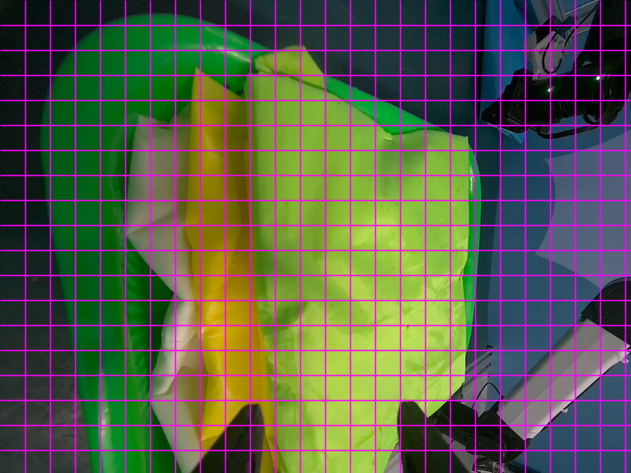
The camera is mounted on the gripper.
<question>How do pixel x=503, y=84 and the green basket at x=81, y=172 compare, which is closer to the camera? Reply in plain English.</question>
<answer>I'd say the green basket at x=81, y=172.</answer>
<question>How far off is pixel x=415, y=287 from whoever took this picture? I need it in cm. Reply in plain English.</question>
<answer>Estimated at 20.1 cm.</answer>
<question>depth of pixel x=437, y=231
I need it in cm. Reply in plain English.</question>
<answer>I'd say 21.8 cm.</answer>
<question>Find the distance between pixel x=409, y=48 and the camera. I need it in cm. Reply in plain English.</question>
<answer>The camera is 36.1 cm from pixel x=409, y=48.</answer>
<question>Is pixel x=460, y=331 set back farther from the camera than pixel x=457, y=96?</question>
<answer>Nope</answer>
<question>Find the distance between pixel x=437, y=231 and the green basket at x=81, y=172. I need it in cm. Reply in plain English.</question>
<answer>Estimated: 22.2 cm.</answer>
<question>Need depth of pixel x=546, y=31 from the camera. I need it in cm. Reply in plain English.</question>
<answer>39.2 cm.</answer>
